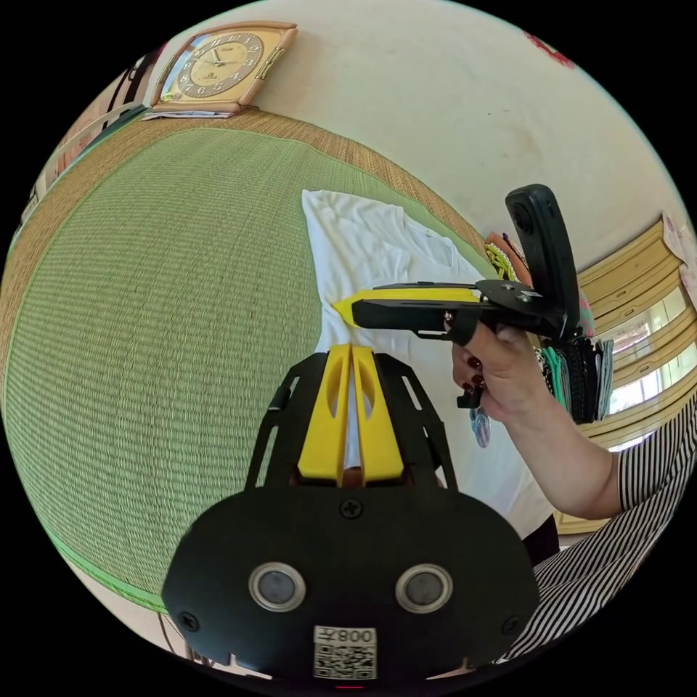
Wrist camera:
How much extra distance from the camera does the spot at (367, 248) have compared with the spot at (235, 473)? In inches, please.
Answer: Estimated 6.8 in.
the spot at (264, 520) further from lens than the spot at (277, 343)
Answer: no
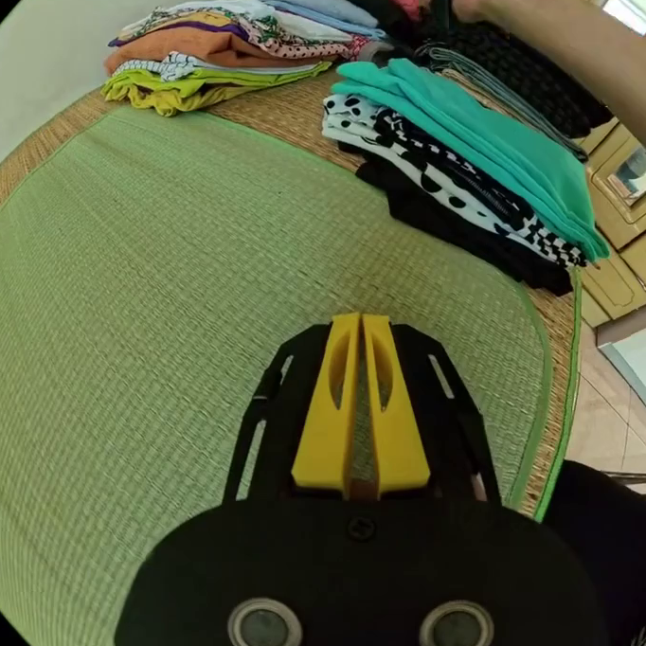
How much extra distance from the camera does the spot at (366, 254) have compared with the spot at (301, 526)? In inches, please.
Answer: Estimated 4.8 in.
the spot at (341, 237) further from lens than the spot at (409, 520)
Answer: yes
